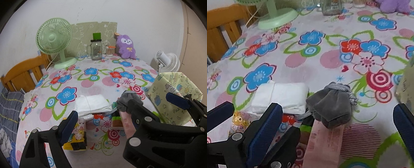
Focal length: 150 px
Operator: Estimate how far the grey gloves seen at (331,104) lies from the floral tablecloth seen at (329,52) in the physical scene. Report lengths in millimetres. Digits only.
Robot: 203
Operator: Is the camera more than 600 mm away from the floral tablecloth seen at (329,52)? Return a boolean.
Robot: false
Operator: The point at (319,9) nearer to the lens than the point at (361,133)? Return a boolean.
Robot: false
